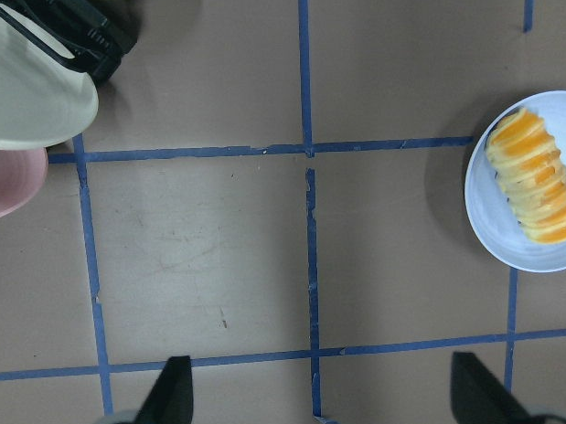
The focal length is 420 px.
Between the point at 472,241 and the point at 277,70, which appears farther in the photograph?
the point at 472,241

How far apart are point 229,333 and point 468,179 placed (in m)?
0.32

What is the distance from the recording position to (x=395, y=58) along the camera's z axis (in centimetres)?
44.7

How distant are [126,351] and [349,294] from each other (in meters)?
0.26

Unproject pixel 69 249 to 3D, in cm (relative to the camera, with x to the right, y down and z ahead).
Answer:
(-22.9, 4.1, 45.5)

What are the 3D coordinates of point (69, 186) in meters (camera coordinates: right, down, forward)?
(-0.223, -0.026, 0.444)

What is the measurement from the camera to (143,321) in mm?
475

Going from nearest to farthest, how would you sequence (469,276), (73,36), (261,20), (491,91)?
1. (73,36)
2. (261,20)
3. (491,91)
4. (469,276)

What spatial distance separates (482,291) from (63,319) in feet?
1.58

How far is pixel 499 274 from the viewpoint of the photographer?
49.9cm

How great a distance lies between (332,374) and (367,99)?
320 millimetres

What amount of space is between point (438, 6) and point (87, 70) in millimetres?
359

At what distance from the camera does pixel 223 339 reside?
486mm

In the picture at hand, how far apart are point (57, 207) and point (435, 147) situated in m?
0.41

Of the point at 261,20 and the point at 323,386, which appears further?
the point at 323,386

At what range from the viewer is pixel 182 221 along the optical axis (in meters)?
0.46

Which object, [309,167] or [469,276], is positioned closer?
[309,167]

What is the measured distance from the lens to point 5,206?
0.35m

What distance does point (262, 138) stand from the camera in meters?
0.45

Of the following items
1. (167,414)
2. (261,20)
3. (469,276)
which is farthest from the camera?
(469,276)

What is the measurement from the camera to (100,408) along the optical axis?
0.49m

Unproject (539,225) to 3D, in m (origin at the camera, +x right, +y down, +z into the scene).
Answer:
(0.274, 0.014, 0.450)

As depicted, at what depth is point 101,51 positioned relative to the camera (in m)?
0.40
